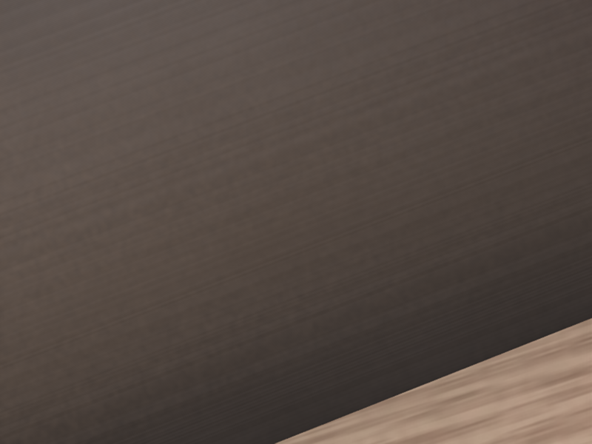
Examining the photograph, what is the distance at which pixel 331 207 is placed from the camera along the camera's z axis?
213mm

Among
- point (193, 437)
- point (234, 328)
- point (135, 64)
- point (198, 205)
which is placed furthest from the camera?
point (193, 437)

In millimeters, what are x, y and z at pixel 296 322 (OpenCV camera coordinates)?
(0, 28, 233)

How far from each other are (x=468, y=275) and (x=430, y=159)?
0.045 meters

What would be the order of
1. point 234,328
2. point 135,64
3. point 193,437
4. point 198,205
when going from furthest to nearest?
1. point 193,437
2. point 234,328
3. point 198,205
4. point 135,64

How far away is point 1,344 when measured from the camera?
21.1cm

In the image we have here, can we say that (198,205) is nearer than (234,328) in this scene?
Yes

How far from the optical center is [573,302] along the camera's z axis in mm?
258

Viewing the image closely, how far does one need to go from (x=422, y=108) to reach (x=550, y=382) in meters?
0.101

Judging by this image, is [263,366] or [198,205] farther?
[263,366]

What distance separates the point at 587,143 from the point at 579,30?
0.114 feet

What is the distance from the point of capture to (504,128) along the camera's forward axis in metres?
0.213

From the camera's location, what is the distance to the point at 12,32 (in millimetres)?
168

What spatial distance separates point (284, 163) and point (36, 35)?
0.065 meters

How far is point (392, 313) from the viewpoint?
0.789 ft

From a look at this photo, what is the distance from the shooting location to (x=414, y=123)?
0.673 feet

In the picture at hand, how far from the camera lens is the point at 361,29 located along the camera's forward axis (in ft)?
0.613

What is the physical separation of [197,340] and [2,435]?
0.061m

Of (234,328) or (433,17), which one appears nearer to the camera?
(433,17)

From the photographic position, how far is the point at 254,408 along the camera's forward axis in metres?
0.248

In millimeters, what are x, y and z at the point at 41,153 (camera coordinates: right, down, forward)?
(-57, -15, 184)

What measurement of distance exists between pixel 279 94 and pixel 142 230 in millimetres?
48

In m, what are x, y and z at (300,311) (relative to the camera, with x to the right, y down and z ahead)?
(0.001, 0.025, 0.231)
